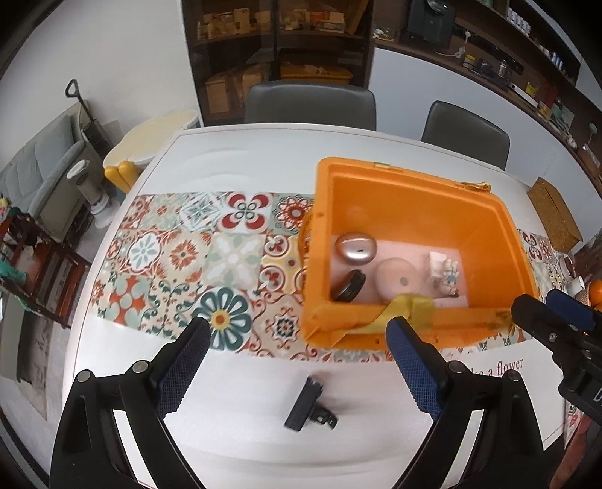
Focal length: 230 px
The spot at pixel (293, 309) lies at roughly 31 centimeters from the camera.
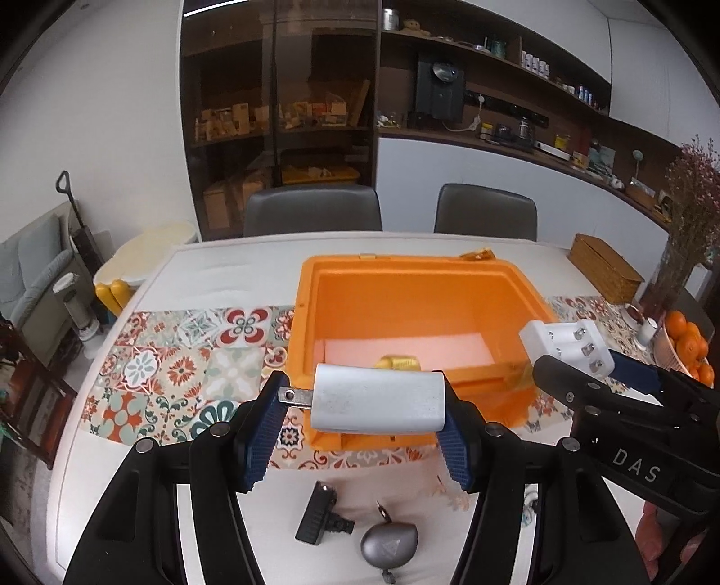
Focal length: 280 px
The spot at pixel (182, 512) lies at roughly 20 centimeters from the camera.
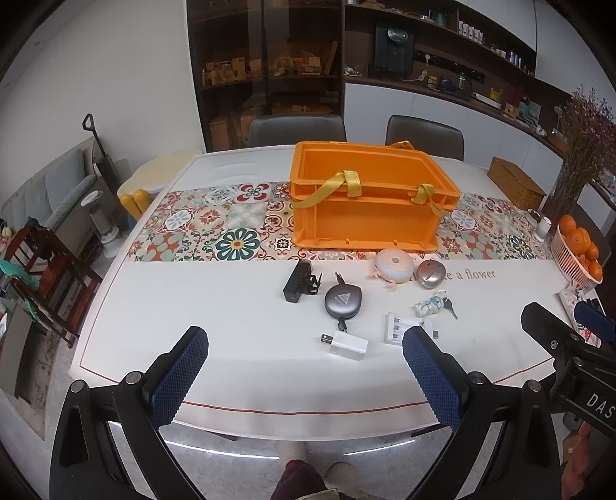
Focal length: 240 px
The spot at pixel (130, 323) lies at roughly 33 centimeters from the camera.
